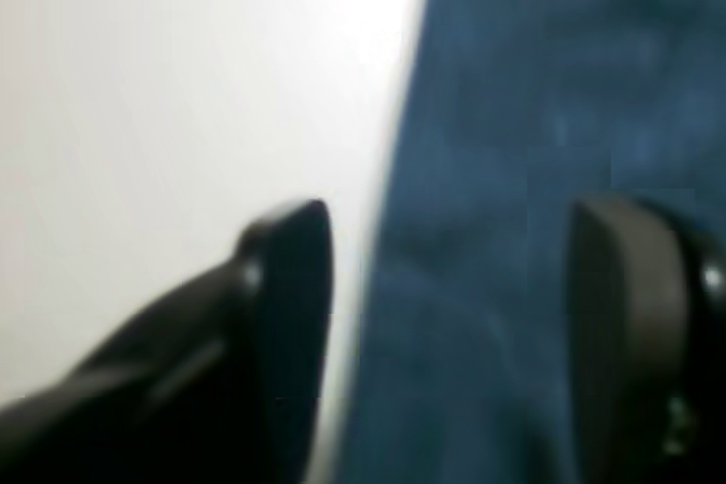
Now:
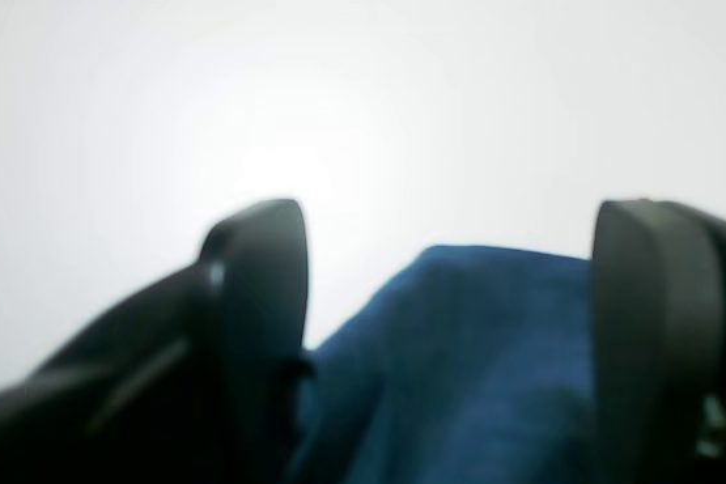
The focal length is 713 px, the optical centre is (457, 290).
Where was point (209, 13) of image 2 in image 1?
out of view
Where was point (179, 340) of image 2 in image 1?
on the gripper
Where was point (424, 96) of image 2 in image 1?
out of view
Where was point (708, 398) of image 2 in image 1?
on the gripper
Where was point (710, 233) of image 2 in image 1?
on the gripper
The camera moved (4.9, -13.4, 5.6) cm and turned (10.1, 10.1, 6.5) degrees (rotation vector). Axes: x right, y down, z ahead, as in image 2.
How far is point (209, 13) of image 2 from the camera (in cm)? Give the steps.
In image 1: out of view, so can't triangulate
Depth ≈ 18.3 cm
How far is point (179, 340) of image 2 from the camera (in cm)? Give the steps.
In image 1: it moves with the camera, so can't triangulate
Depth ≈ 8.2 cm
